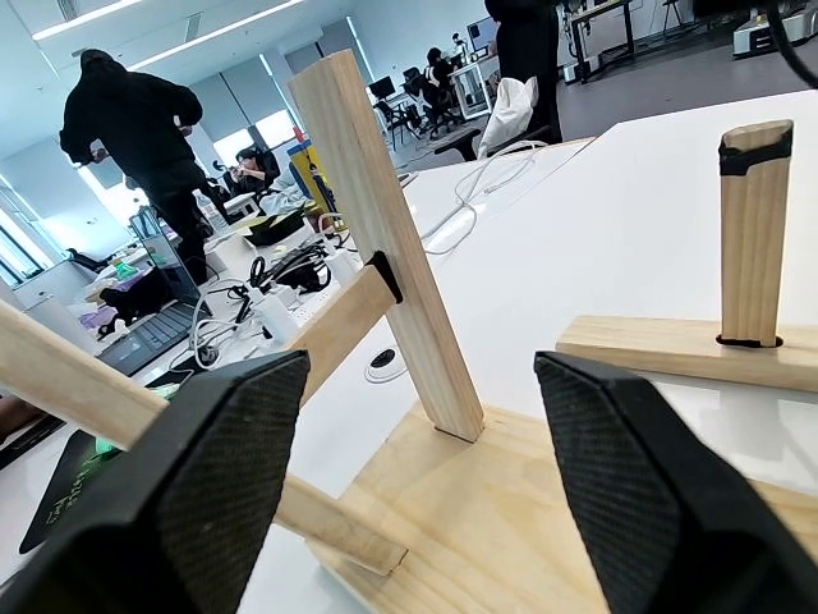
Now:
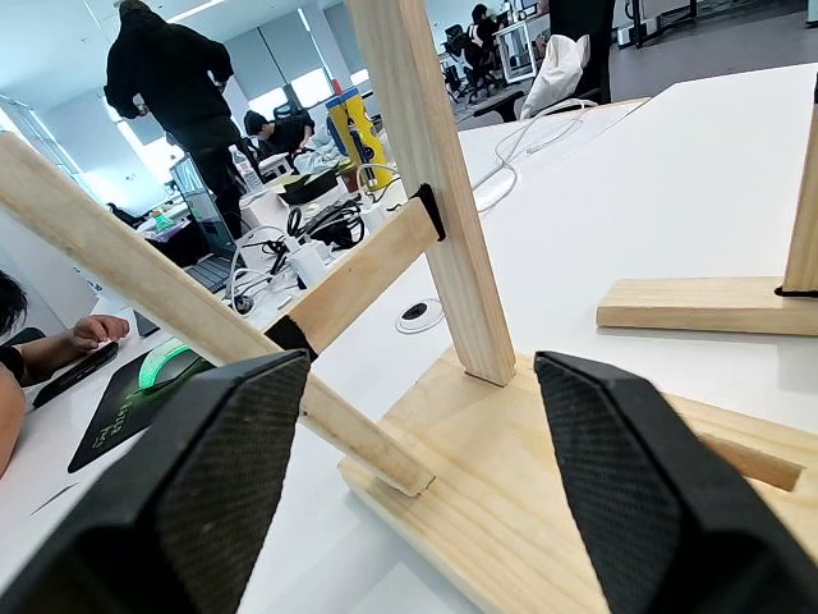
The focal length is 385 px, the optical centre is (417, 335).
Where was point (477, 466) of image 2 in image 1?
[450, 535]
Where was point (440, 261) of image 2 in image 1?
[400, 322]
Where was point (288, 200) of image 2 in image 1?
[254, 241]
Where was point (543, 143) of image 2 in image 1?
[500, 183]
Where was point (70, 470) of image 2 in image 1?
[22, 550]
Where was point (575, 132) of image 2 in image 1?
[528, 172]
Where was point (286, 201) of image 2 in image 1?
[253, 243]
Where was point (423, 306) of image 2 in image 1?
[391, 352]
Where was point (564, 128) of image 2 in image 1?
[518, 168]
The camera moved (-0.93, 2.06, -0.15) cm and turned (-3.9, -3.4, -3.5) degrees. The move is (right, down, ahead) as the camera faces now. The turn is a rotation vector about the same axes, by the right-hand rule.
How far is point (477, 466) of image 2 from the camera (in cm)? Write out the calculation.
Same point in image 1: (450, 535)
Lens distortion: small
Without the rotation = (450, 535) rotated by (3.9, 3.4, 3.5) degrees = (461, 506)
Parallax in y = 506 - 466 = 40 px
Pixels from centre = 506 - 335 = 171 px
Depth = (focal length * move down - pixels from centre * move ahead) / parallax = (385 * 2.06 - 171 * (-0.15)) / 40 = (793.1 - (-25.65)) / 40 = 818.75 / 40 = 20.5 cm
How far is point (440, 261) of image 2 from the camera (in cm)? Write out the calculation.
Same point in image 1: (400, 322)
Lens distortion: small
Without the rotation = (400, 322) rotated by (3.9, 3.4, 3.5) degrees = (424, 295)
Parallax in y = 295 - 261 = 34 px
Pixels from centre = 295 - 335 = -40 px
Depth = (focal length * move down - pixels from centre * move ahead) / parallax = (385 * 2.06 - (-40) * (-0.15)) / 34 = (793.1 - 6) / 34 = 787.1 / 34 = 23.2 cm
